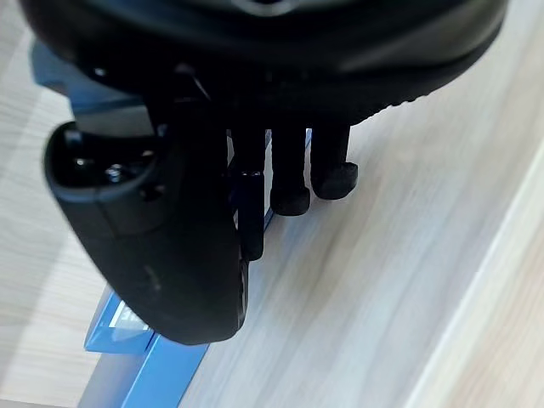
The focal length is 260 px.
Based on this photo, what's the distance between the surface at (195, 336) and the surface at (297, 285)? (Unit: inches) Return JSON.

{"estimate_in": 2.4}

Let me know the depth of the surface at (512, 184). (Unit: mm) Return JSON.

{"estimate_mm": 72}

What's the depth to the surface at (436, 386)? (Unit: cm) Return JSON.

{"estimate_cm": 7.4}

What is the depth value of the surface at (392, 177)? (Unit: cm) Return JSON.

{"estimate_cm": 10.6}

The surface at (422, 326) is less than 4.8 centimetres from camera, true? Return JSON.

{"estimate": false}

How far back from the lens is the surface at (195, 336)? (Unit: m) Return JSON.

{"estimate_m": 0.078}

